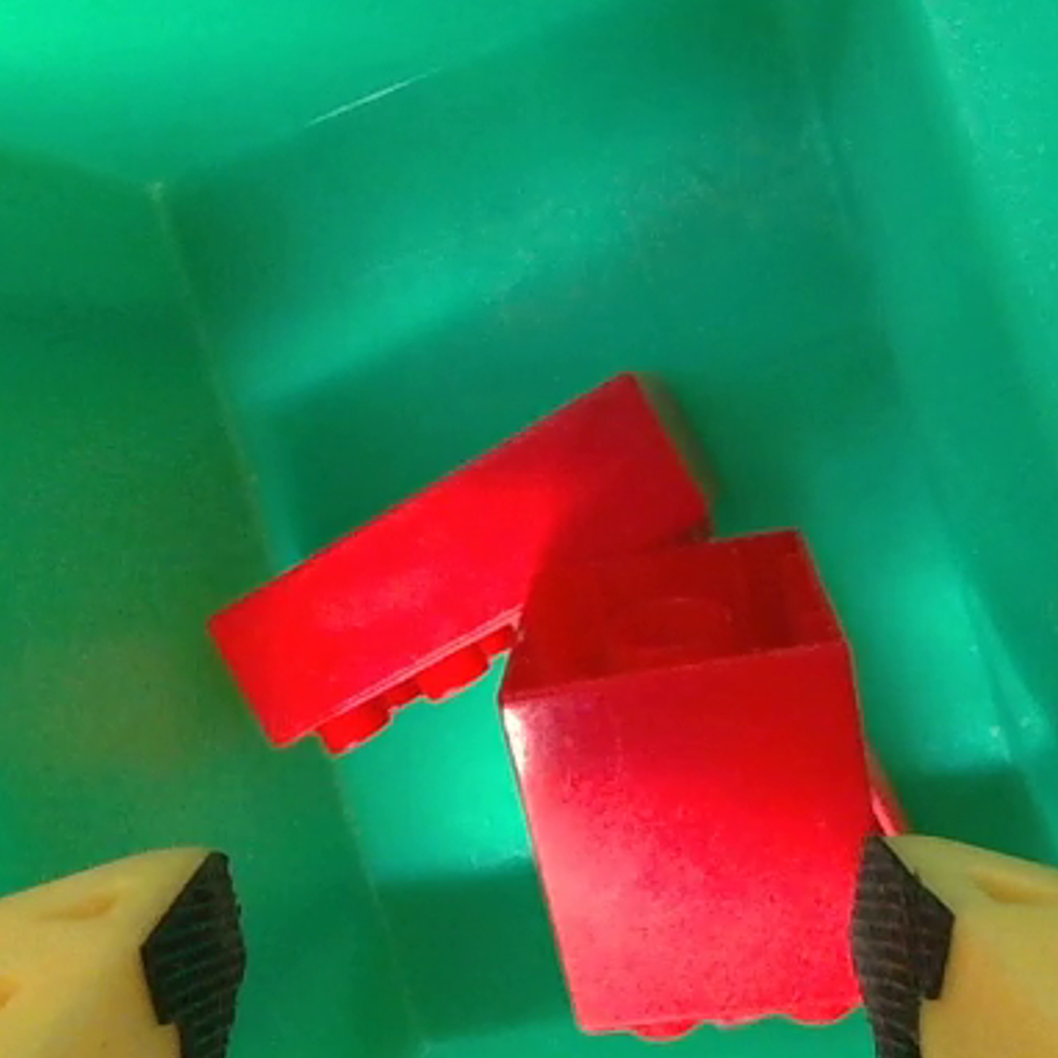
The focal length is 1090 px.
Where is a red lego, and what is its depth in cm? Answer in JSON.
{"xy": [400, 613], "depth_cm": 13.6}
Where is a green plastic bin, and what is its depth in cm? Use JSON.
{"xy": [134, 189], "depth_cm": 16.5}
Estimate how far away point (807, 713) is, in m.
0.096
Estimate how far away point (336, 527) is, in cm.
17.1
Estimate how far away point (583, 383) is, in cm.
15.8
